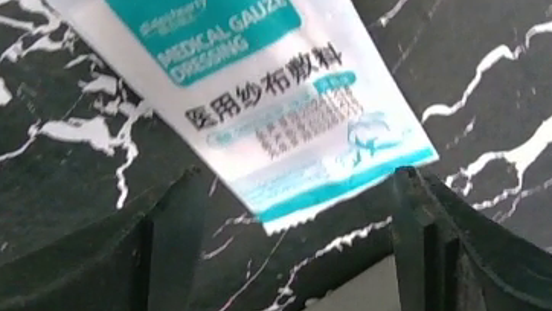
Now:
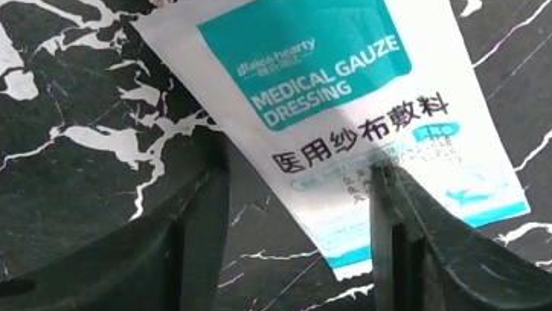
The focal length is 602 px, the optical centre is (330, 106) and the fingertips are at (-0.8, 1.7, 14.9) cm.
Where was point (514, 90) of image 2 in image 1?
[436, 30]
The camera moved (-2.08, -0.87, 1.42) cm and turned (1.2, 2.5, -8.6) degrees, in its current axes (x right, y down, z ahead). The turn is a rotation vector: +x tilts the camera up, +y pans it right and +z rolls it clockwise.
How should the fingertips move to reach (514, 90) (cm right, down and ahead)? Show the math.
In image 1: (436, 30)
Lens distortion: small
Without the rotation = (436, 30) rotated by (-1.2, -2.5, 8.6) degrees = (418, 58)
Parallax in x = 418 - 514 = -96 px
Pixels from centre = 418 - 330 = 88 px
Depth = (focal length * move right - pixels from centre * move ahead) / parallax = (602 * (-2.08) - 88 * 1.42) / (-96) = (-1252.16 - 124.96) / (-96) = -1377.12 / (-96) = 14.3 cm
Right of the camera = (x - centre x) * depth / focal length = (514 - 330) * 14.3 / 602 = 4.4 cm
Down from the camera = (y - centre y) * depth / focal length = (90 - 106) * 14.3 / 602 = -0.4 cm
From the fingertips = (right, down, depth) - fingertips = (4.4, -0.4, 14.3) - (-0.8, 1.7, 14.9) = (5.2, -2.1, -0.6) cm
Between the fingers? no
